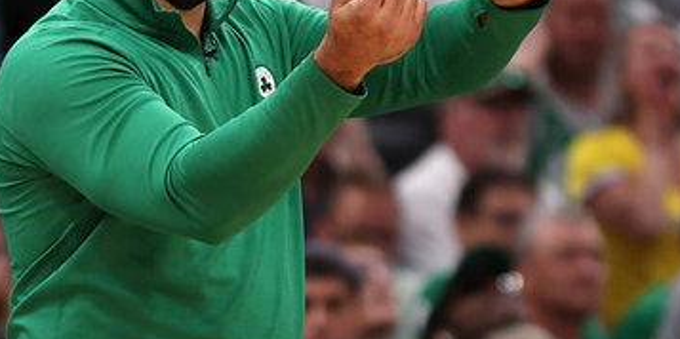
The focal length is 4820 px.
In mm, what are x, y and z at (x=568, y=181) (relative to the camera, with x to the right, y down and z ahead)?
(901, 49, 19010)

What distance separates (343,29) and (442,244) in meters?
12.0

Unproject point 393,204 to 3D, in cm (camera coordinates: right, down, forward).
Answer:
(20, 13, 1796)

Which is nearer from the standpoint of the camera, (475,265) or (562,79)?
(475,265)

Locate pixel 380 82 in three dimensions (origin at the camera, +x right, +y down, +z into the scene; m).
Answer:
(0.07, -0.15, 8.19)

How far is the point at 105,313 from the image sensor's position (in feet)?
24.1

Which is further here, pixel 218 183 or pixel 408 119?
pixel 408 119

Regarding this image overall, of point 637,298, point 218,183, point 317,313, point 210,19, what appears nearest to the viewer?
point 218,183

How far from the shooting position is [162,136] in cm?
688

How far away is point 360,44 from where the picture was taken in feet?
22.0

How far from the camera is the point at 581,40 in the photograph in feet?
65.2

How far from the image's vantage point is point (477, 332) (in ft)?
51.0

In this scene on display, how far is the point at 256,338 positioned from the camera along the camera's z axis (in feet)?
24.3

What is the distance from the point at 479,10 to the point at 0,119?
102 cm

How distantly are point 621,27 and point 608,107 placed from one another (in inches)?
35.6

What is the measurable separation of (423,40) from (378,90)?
12cm

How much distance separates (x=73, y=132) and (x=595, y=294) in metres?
9.72

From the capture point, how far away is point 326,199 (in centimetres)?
1836

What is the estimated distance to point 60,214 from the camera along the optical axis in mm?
7430

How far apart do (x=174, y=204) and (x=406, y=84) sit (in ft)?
4.79

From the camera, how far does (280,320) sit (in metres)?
7.50

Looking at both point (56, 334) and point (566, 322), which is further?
point (566, 322)

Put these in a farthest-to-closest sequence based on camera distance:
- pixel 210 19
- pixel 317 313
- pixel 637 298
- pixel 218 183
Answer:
pixel 637 298
pixel 317 313
pixel 210 19
pixel 218 183
